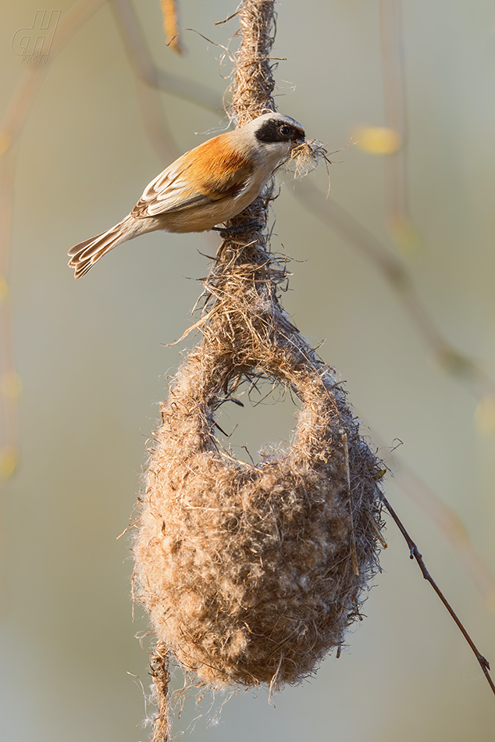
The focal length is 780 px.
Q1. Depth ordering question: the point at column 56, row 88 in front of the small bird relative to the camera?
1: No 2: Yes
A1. 1

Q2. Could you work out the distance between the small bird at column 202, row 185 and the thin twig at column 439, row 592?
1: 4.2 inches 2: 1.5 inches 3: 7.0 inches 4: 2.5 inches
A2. 3

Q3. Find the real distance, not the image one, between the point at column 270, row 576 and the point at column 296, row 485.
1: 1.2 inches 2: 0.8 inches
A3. 1

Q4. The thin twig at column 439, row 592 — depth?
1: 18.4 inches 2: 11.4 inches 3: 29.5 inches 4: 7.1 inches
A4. 2

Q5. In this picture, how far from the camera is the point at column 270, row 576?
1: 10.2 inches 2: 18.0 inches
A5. 1

